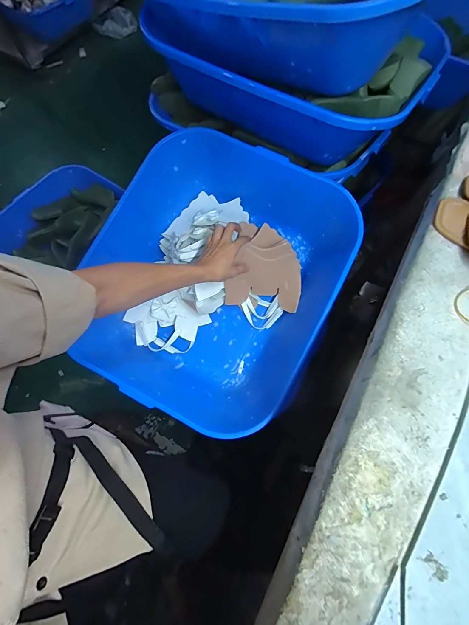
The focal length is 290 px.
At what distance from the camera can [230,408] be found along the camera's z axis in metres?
0.62

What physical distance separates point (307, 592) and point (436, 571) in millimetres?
129

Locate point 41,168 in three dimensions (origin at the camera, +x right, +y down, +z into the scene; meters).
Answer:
(-0.904, -0.675, 1.338)

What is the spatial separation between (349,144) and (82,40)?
1792 mm

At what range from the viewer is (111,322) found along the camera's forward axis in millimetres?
720

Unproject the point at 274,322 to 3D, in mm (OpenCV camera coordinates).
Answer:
(100, 24, 717)

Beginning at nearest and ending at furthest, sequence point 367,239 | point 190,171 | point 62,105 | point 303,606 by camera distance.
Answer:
point 303,606, point 190,171, point 367,239, point 62,105

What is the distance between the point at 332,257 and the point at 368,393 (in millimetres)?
402

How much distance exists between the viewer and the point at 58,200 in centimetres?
113.1

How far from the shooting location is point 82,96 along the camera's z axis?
1.44 meters

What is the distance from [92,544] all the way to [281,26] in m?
0.81

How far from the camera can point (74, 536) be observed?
39.4cm

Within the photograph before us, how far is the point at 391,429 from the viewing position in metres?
0.33

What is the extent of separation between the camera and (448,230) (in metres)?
0.42

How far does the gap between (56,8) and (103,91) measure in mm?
396

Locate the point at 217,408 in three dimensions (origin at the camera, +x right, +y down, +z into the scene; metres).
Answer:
(-0.037, 0.204, 0.610)

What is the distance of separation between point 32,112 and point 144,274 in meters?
1.64

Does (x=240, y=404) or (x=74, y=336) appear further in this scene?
(x=240, y=404)

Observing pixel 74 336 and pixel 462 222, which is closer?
pixel 74 336

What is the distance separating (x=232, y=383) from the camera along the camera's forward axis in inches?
27.85

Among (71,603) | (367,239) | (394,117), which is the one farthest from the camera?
(367,239)

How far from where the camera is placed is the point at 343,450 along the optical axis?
1.086 feet

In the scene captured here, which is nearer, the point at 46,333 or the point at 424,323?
the point at 46,333
